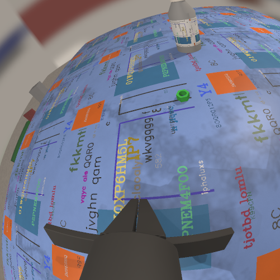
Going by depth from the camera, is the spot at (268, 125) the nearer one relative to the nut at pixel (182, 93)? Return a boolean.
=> True
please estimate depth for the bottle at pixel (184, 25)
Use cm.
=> 19.2
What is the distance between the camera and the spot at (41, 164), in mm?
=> 235
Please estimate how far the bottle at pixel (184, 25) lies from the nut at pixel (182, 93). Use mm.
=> 149
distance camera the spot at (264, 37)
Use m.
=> 0.202
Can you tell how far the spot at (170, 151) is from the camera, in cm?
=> 15.1
